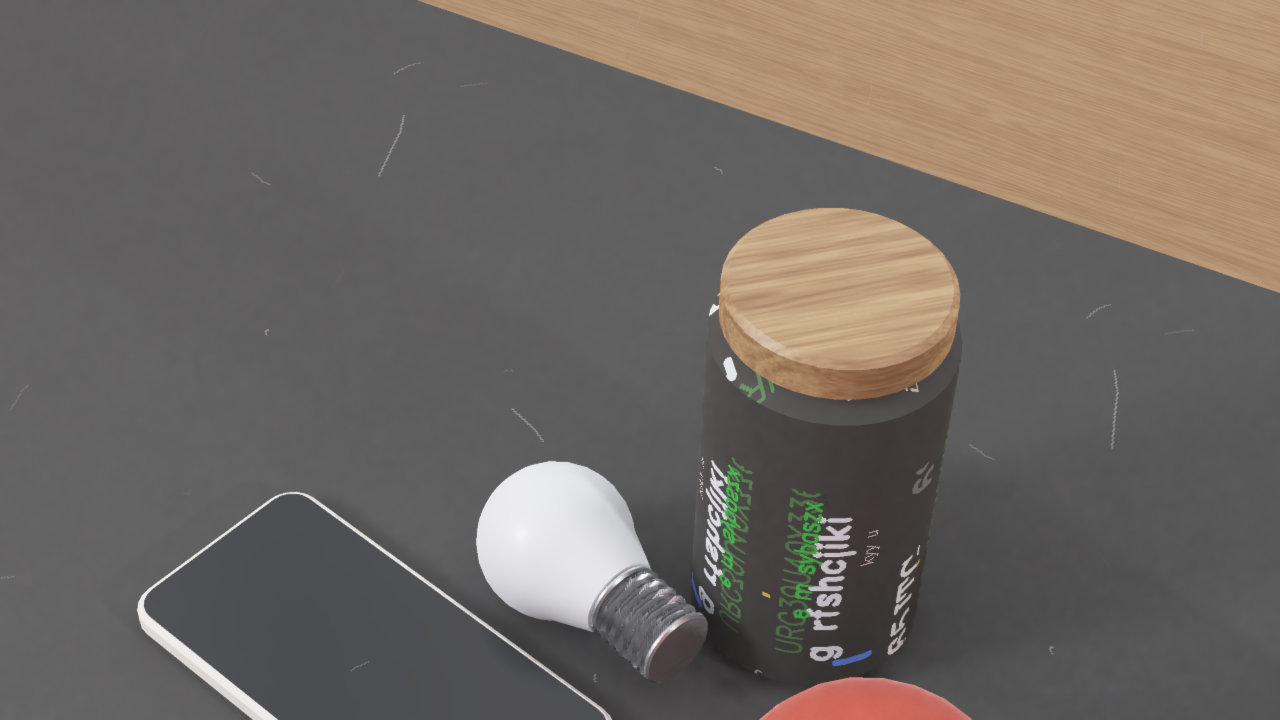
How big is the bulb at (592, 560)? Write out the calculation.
Actual size ≈ 7.7 cm
Edges: (486, 503), (706, 621)
Size in the image = √((706 − 486)² + (621 − 503)²) = 250 px
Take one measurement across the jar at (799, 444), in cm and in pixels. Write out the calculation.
Actual size ≈ 6.9 cm
Edges: (700, 438), (943, 453)
Size in the image = √((943 − 700)² + (453 − 438)²) = 243 px
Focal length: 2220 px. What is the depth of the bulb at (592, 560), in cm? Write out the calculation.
Distance from the camera = focal length × actual size ÷ size in the image = 2220 × 7.7 ÷ 250 = 68.4 cm
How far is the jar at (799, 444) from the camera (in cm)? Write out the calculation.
Distance from the camera = focal length × actual size ÷ size in the image = 2220 × 6.9 ÷ 243 = 63.0 cm
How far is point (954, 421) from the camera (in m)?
0.761
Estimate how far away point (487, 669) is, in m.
0.670
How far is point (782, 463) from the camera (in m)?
0.607
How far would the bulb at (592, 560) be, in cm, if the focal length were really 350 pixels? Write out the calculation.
Distance from the camera = focal length × actual size ÷ size in the image = 350 × 7.7 ÷ 250 = 10.8 cm
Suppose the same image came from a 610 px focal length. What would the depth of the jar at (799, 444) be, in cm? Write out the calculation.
Distance from the camera = focal length × actual size ÷ size in the image = 610 × 6.9 ÷ 243 = 17.3 cm
